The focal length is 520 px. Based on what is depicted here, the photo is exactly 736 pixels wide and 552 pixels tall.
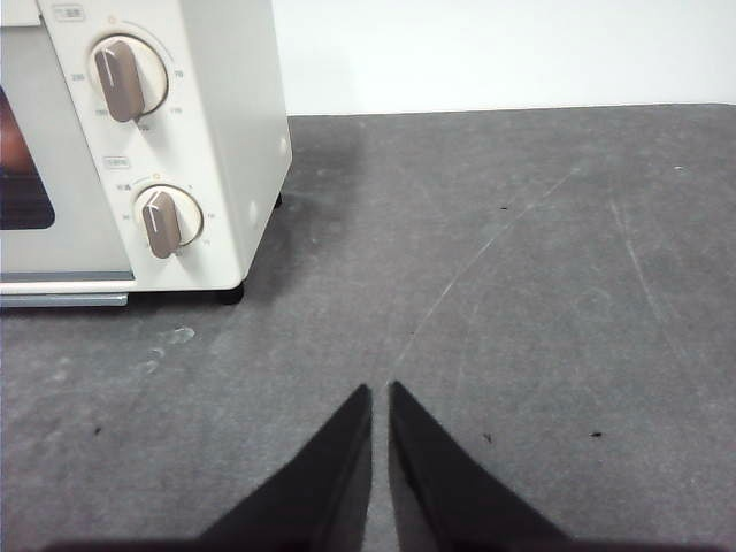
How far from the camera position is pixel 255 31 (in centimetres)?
35.7

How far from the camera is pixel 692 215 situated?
43.2 centimetres

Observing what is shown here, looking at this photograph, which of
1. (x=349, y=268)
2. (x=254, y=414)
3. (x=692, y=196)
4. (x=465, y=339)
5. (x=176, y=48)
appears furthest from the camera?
(x=692, y=196)

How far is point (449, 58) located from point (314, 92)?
0.574 feet

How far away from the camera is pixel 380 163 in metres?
0.545

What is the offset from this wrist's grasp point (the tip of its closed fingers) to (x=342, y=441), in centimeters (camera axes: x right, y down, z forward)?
(-0.7, 0.0, -3.2)

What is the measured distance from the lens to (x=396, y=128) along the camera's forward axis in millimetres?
638

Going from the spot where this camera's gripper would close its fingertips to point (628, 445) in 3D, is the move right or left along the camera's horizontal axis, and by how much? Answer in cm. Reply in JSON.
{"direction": "right", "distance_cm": 11.8}

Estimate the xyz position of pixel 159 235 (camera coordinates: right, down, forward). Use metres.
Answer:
(-0.115, -0.021, 0.274)

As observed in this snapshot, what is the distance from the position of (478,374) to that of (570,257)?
0.480ft

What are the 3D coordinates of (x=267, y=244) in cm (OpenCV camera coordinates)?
(-8.7, -2.4, 41.2)

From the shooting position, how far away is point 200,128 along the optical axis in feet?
0.854

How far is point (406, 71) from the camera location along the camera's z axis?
655 millimetres

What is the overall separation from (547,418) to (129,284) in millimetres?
251

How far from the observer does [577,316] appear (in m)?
0.327

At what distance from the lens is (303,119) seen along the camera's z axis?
0.673m

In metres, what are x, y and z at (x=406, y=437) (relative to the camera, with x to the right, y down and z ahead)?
(0.005, 0.029, 0.092)

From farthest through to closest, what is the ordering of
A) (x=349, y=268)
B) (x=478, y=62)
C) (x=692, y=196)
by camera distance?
(x=478, y=62) → (x=692, y=196) → (x=349, y=268)

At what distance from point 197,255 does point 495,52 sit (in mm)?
495

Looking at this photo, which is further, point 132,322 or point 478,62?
point 478,62

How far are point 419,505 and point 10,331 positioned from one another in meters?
0.346

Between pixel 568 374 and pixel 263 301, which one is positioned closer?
pixel 568 374

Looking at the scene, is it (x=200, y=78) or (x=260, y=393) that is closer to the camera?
(x=200, y=78)

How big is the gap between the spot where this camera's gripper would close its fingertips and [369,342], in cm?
18.9

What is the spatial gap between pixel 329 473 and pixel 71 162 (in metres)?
0.263

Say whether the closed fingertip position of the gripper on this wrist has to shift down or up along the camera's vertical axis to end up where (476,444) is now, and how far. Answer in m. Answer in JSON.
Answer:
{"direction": "down", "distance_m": 0.052}

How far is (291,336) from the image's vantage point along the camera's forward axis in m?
0.318
